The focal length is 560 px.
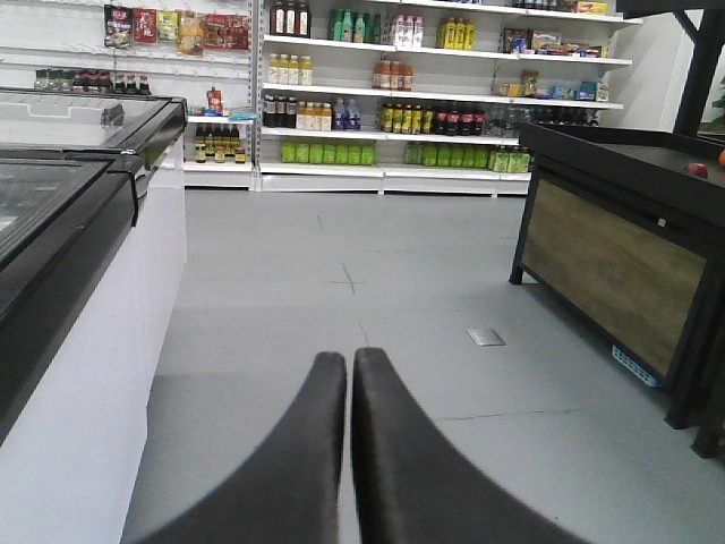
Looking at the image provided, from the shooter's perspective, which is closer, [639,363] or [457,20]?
[639,363]

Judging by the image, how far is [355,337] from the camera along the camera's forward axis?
6.903 feet

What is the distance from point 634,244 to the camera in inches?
73.74

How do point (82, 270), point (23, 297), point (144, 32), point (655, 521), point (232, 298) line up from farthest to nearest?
point (144, 32) → point (232, 298) → point (655, 521) → point (82, 270) → point (23, 297)

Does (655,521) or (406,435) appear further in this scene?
(655,521)

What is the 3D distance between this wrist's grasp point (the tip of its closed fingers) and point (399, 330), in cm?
208.7

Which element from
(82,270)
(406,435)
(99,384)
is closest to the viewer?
(406,435)

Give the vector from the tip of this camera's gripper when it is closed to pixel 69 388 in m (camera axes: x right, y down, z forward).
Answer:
(-0.294, 0.118, 0.471)

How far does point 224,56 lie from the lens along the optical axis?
154.00 inches

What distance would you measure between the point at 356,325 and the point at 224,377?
0.599 metres

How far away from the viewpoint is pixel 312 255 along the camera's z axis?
9.322 ft

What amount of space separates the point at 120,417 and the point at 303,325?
4.342ft

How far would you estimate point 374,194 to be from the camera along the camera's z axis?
4.000 meters

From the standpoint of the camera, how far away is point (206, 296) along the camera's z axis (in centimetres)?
229.9

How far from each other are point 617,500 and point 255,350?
1.166 meters

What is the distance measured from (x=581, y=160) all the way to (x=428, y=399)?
1026 mm

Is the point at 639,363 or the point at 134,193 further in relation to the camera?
the point at 639,363

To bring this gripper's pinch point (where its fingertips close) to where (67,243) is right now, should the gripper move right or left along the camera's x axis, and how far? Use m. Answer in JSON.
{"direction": "left", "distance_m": 0.273}

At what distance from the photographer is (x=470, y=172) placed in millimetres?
4244

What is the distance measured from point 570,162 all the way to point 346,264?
115.8 centimetres

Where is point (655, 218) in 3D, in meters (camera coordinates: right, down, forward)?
(0.971, -0.094, 1.789)

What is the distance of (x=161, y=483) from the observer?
133.4 cm

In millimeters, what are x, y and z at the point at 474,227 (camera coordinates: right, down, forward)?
(776, -127, 3488)

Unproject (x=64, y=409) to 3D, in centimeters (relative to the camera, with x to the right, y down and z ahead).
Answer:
(-29.2, 16.6, 57.6)

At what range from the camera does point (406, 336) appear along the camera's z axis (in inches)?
84.39

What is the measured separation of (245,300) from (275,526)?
2.271 m

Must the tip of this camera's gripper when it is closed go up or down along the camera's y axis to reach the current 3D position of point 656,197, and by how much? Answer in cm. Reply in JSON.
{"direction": "up", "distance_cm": 17.8}
